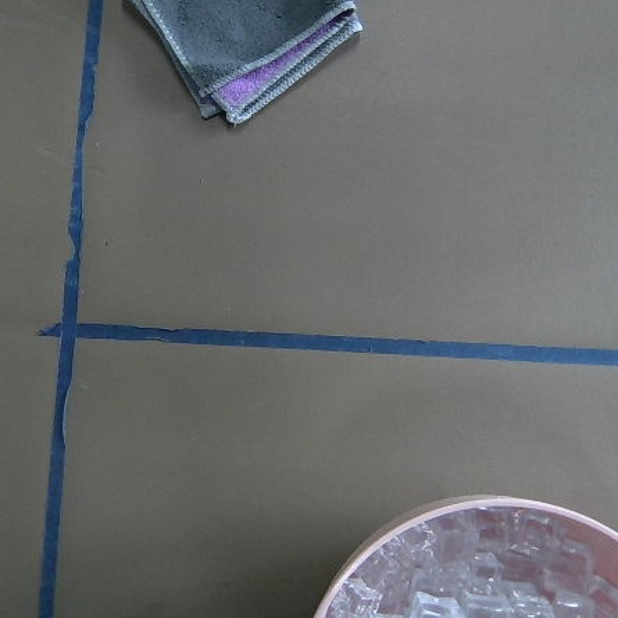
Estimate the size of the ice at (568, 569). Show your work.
Actual size ≈ 2.7 cm
Edge pixels: (567, 588), (570, 539)
Size in pixels = √((570 − 567)² + (588 − 539)²) = 49 px
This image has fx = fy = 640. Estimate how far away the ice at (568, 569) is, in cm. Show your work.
Distance from the camera = focal length × actual size / size in pixels = 640 × 2.7 / 49 = 35.3 cm
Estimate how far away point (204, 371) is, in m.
0.414
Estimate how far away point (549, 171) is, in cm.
41.2
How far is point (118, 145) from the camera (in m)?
0.427
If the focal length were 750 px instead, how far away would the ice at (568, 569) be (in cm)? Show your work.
Distance from the camera = focal length × actual size / size in pixels = 750 × 2.7 / 49 = 41.3 cm
